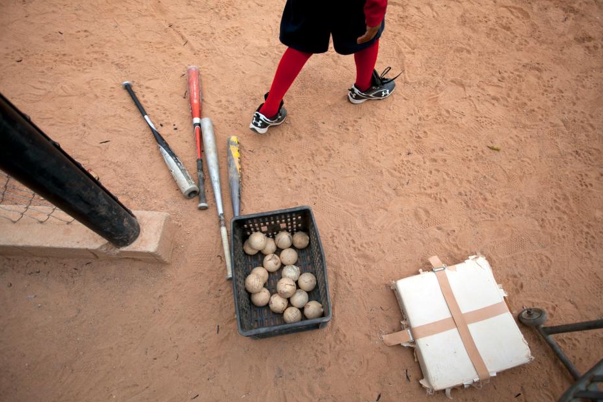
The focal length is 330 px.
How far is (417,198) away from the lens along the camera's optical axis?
2.82m

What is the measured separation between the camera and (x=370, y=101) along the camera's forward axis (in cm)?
325

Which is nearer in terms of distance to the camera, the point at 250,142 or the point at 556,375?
the point at 556,375

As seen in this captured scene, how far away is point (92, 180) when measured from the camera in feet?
6.02

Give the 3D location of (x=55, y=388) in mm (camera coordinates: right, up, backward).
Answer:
(-1593, -1218, -2148)

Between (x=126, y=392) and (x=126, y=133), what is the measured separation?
82.4 inches

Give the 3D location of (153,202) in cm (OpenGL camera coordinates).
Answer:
(-122, -1, -273)

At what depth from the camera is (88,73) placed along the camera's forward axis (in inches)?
129

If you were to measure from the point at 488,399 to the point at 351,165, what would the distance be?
1.96 metres

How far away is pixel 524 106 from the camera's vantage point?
3.30 metres

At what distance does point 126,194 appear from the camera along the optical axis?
9.05ft

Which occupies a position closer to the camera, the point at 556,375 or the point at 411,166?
the point at 556,375

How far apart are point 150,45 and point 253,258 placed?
2.58 meters

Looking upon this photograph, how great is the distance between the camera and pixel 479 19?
3757 mm

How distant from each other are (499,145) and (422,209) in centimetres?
107

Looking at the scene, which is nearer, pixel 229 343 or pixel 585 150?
pixel 229 343

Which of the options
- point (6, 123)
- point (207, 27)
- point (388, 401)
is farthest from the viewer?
point (207, 27)

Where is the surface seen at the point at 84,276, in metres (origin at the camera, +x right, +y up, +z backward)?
(-1.60, -0.56, -2.44)

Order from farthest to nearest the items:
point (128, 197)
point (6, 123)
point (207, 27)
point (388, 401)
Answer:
point (207, 27), point (128, 197), point (388, 401), point (6, 123)

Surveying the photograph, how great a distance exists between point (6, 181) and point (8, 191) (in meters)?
0.12

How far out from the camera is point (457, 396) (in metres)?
2.21

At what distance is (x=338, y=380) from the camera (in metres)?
2.22

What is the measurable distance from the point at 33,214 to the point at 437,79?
3.71 m
